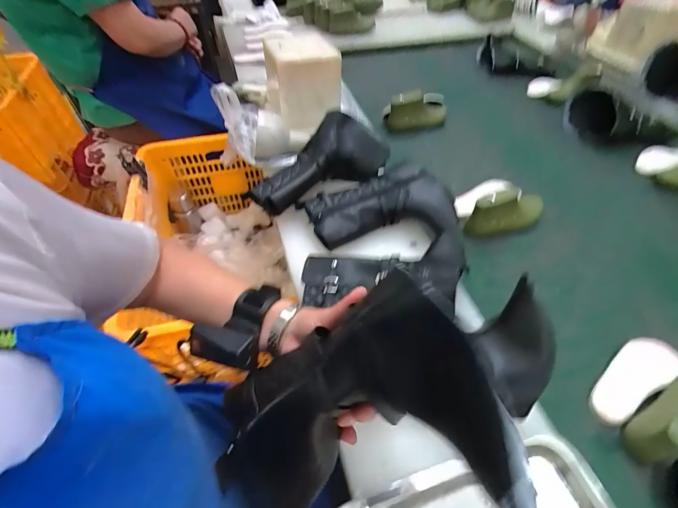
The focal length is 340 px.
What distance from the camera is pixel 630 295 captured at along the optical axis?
546 millimetres

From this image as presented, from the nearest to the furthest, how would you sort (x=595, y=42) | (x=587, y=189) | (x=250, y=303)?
1. (x=250, y=303)
2. (x=587, y=189)
3. (x=595, y=42)

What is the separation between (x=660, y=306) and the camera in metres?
0.53

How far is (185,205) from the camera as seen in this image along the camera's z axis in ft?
3.32

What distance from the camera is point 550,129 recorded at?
3.142 feet

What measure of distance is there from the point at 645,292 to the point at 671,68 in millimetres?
790

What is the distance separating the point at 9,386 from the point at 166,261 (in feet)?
0.73

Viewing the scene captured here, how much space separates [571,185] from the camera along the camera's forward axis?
75.1 centimetres

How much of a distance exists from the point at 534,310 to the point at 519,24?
1.48 meters

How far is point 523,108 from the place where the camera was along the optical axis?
41.24 inches

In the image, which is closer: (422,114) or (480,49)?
(422,114)

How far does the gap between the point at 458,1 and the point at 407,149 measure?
35.28 inches

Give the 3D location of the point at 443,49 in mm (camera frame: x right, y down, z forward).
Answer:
(385, -750, 1231)

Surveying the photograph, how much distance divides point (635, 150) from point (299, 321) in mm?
999

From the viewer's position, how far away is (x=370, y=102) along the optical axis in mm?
1329

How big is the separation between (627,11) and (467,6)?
0.59m

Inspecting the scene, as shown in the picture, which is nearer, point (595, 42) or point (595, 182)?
point (595, 182)

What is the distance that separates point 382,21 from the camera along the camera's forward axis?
4.291 feet

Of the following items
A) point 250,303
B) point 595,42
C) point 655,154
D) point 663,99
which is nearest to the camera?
point 250,303

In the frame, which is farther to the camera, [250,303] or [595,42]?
[595,42]

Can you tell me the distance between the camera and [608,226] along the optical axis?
26.14 inches

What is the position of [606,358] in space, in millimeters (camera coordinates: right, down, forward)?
(397, 155, 497)

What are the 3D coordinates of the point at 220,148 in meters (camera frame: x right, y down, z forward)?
(-0.334, -0.298, 0.943)
